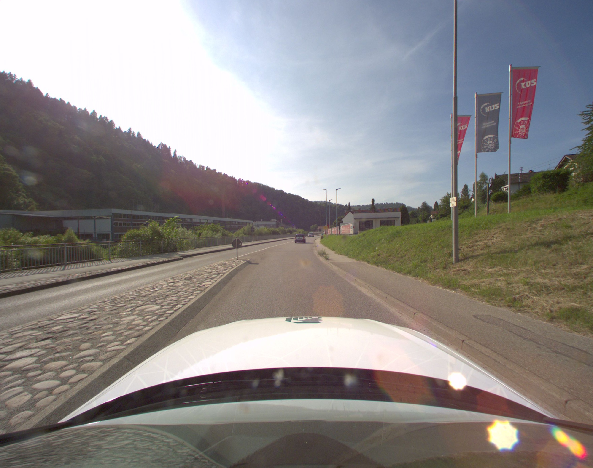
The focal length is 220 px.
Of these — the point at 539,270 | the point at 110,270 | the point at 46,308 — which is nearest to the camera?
the point at 539,270

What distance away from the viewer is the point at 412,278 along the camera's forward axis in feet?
21.5

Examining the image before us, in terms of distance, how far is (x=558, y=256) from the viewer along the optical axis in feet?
14.4

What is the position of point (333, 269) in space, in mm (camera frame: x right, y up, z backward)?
(1395, -1556, -9365)

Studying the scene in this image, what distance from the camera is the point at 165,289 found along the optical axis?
5957 millimetres

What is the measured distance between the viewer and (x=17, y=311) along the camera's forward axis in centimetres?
534

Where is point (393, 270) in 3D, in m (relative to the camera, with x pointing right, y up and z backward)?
(3.25, -1.31, -7.78)

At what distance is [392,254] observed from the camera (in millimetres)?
9336

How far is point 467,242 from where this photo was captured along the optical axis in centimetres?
687

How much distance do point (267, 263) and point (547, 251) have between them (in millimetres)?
10435

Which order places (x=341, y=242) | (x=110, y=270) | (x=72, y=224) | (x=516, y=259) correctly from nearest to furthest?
1. (x=516, y=259)
2. (x=110, y=270)
3. (x=341, y=242)
4. (x=72, y=224)

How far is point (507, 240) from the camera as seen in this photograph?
231 inches

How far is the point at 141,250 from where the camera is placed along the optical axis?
17.2 metres

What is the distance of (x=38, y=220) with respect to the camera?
67.3 metres

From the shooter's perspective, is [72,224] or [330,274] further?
[72,224]

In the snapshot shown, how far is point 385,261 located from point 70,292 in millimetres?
11072

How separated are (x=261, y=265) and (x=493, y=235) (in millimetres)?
9192

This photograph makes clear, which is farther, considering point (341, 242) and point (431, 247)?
point (341, 242)

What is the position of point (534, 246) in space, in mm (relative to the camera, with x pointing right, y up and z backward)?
(5338, -313, -5075)

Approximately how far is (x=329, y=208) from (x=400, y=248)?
29.4 m

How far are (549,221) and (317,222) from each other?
37909 mm

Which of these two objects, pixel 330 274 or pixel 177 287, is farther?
pixel 330 274

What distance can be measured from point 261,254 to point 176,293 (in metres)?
13.2
